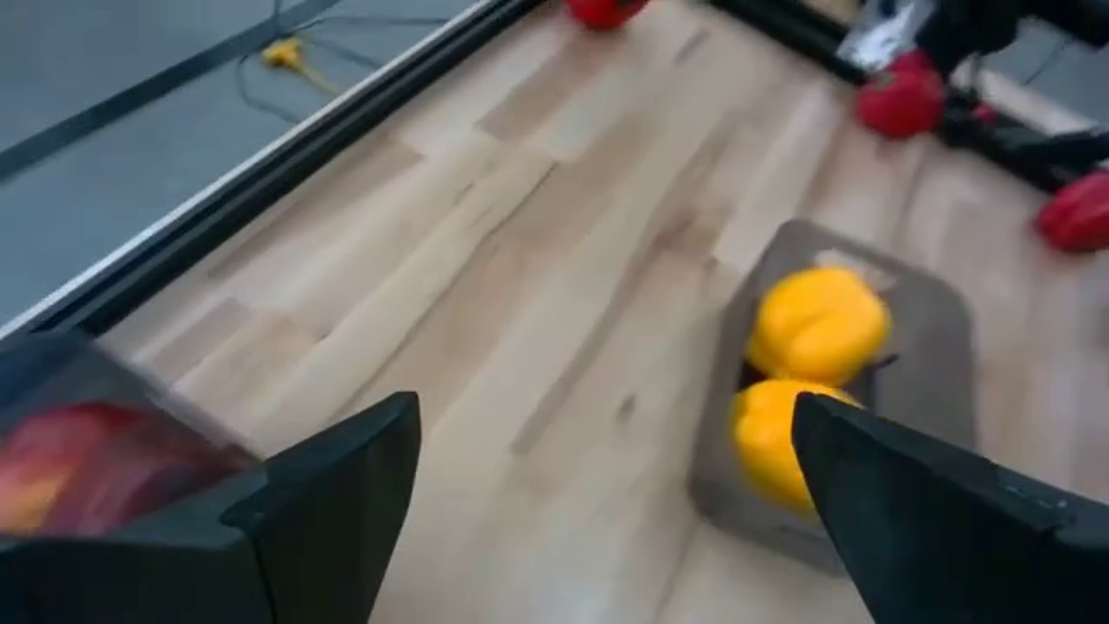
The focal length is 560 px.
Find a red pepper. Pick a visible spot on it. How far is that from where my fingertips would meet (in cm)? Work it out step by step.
Where the fingertips would meet: pixel (611, 416), depth ≈ 11.0 cm
Red pepper: pixel (1071, 219), depth ≈ 52.4 cm
Forward = object depth − fingertip depth = 52.4 − 11.0 = 41.4 cm
Right of the fingertips ≈ 47.3 cm
Down from the fingertips ≈ -11.2 cm
Total distance = √(forward² + right² + down²) = √(41.4² + 47.3² + (-11.2)²) = 63.8 cm
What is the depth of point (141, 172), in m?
1.32
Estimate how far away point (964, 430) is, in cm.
32.1
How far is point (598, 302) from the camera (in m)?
0.40
